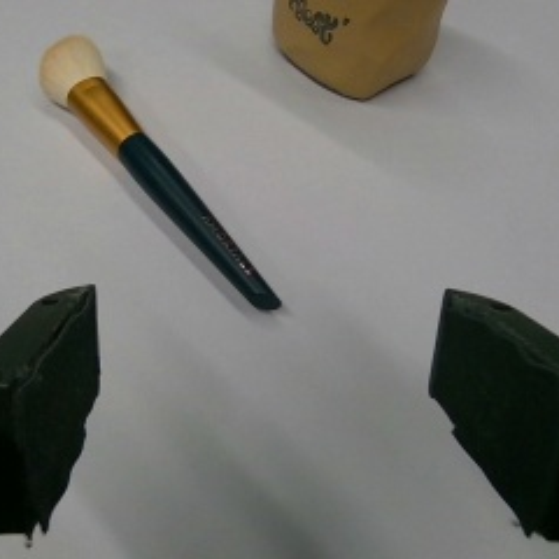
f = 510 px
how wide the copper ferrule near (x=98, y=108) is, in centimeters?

1.9 centimeters, roughly.

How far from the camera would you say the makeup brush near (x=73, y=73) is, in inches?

Its depth is about 9.3 inches.

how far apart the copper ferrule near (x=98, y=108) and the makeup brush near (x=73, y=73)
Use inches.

Best guess: 1.0 inches.

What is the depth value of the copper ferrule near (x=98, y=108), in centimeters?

About 22.8 centimeters from the camera.

